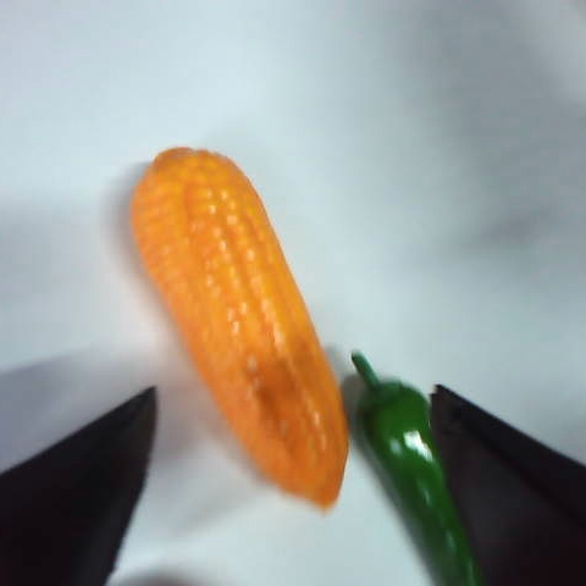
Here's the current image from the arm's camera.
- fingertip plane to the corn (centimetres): 5
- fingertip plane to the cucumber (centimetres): 6
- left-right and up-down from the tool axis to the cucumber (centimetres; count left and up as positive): [-4, -6]
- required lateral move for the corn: left
